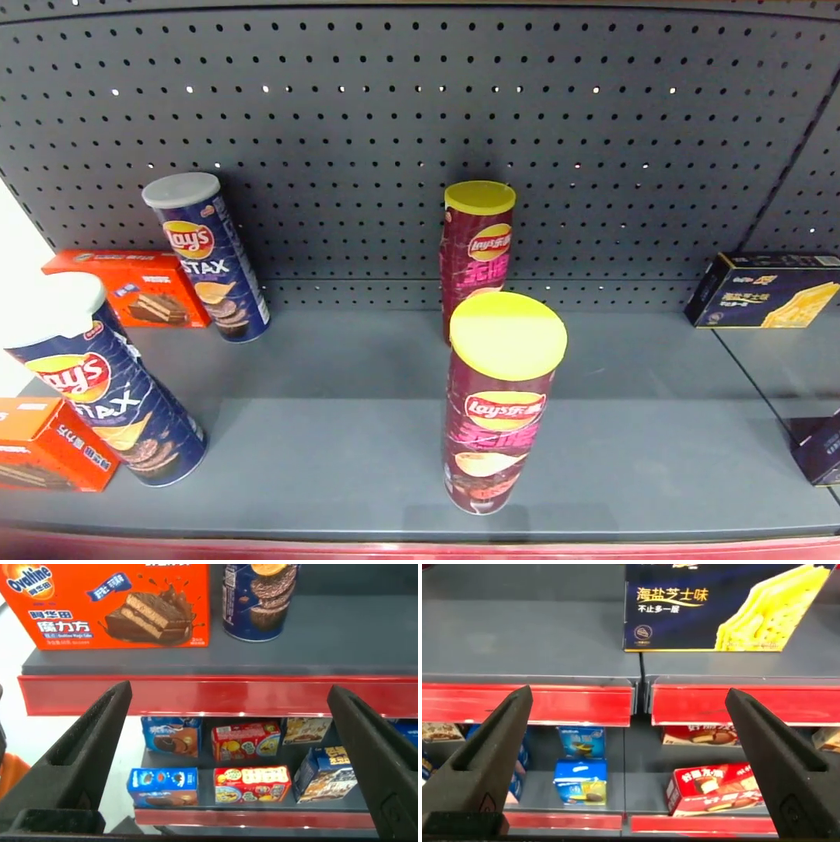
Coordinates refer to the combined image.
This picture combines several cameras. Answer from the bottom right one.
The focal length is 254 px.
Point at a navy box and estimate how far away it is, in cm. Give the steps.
Pixel: (723, 607)
Edges: (624, 607), (809, 607)
Size in the image = 809 - 624 = 185 px
Real size ~ 15.6 cm
Depth = focal length * real size / size in the image = 254 * 15.6 / 185 = 21.4 cm
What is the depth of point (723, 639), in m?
0.237
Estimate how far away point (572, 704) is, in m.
0.234
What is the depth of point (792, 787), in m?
0.078
